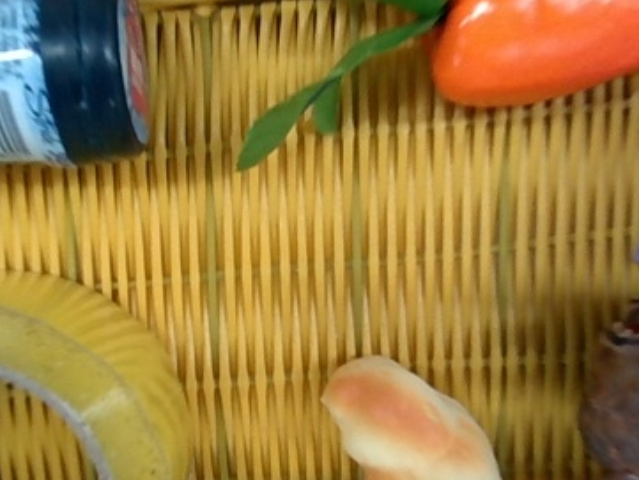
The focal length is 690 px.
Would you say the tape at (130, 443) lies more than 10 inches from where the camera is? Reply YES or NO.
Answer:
NO
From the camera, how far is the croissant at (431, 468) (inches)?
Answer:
7.4 inches
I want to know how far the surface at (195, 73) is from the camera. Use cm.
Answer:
20.4 centimeters
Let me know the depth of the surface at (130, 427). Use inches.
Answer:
6.3 inches
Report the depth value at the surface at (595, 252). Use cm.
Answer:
21.4 centimeters
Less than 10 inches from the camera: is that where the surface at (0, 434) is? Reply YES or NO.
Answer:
YES
